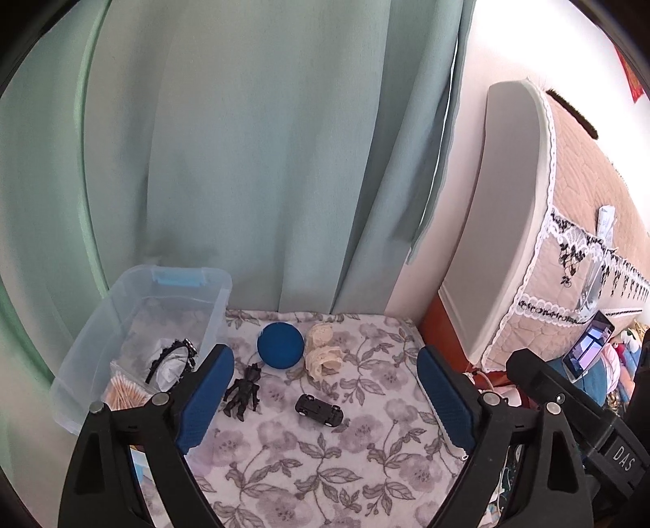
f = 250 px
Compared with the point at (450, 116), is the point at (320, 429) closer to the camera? No
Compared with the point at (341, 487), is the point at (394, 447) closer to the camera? No
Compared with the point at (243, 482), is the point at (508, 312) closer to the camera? No
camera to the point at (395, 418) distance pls The point at (395, 418) sits 14.0 inches from the camera.
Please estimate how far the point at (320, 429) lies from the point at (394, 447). Taking depth into account, the point at (320, 429) and the point at (394, 447) are 4.7 inches apart.
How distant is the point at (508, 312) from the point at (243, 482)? The 3D distance between the point at (243, 482) and the point at (508, 312) comes to 17.4 inches.
